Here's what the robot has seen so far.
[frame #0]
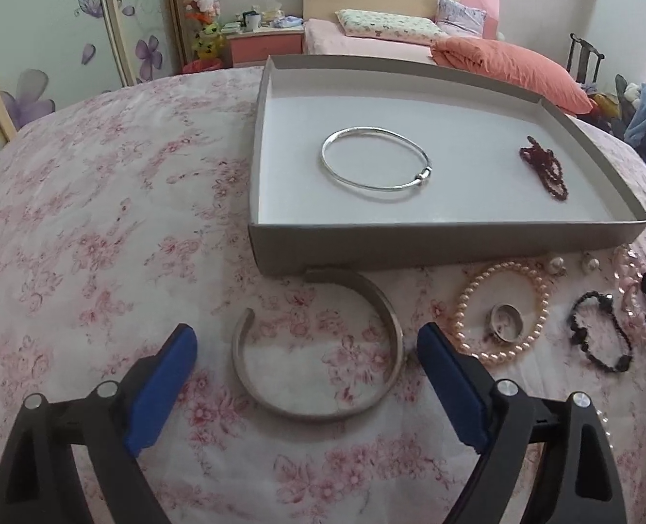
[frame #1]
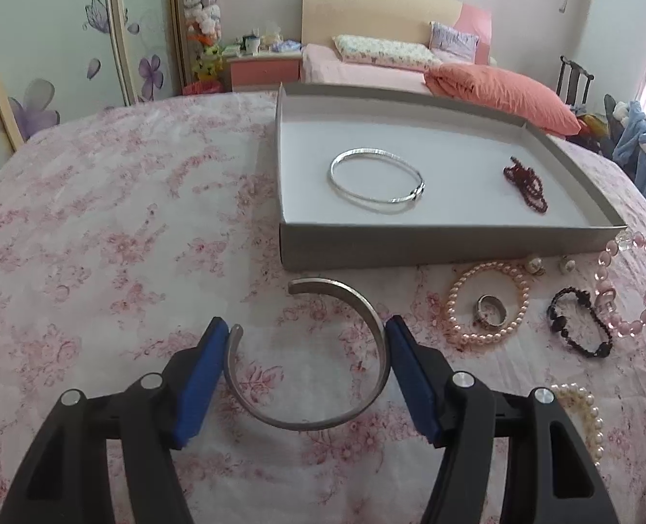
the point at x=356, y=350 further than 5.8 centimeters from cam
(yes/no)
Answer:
yes
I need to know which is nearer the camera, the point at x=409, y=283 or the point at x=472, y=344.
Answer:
the point at x=472, y=344
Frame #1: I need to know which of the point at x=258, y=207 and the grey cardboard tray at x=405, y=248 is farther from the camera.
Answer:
the point at x=258, y=207
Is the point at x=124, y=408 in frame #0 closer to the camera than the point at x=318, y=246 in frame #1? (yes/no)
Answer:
yes
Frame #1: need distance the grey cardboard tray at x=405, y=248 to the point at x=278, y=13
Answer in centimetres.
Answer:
218.1 centimeters
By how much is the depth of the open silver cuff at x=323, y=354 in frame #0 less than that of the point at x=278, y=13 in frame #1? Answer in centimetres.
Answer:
138.0 centimeters
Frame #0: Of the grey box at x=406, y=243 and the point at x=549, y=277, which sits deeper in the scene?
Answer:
the point at x=549, y=277
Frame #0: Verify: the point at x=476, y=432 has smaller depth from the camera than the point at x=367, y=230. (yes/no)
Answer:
yes
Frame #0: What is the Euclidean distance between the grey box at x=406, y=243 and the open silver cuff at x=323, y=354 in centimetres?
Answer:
5.6 centimeters
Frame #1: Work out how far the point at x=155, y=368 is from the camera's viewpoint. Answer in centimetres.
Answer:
11.7 centimeters
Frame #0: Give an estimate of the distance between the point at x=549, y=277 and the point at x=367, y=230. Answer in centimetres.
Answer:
12.7 centimeters
